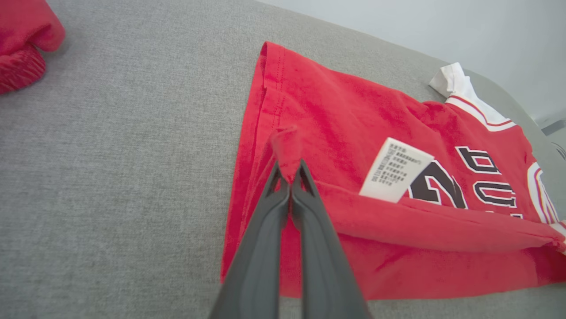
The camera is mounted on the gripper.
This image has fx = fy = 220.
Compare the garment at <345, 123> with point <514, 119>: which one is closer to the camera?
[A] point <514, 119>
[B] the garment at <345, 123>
B
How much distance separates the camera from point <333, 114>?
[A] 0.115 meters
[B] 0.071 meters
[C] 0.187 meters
C
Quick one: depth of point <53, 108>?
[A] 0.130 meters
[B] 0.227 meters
A
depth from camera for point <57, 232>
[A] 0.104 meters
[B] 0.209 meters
A
